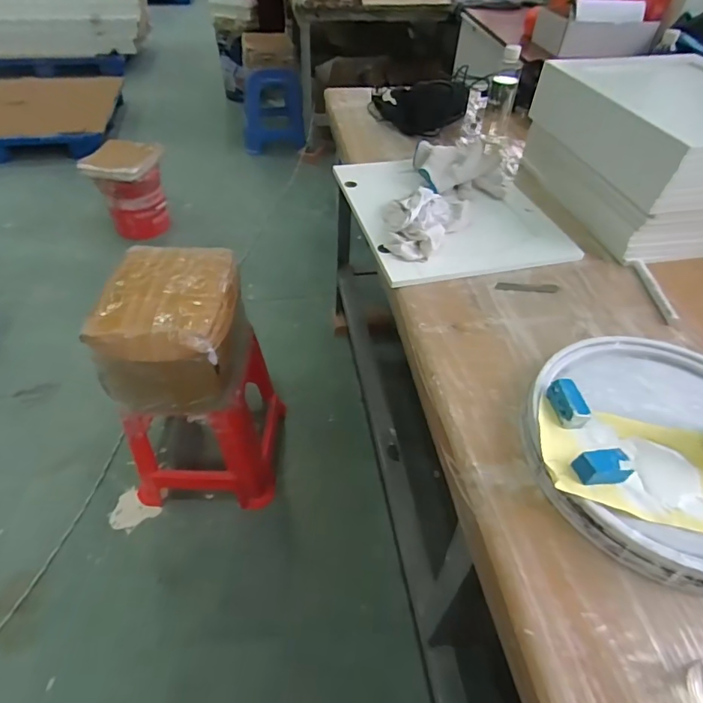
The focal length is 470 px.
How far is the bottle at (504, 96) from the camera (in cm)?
104.1
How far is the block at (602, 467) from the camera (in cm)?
46.7
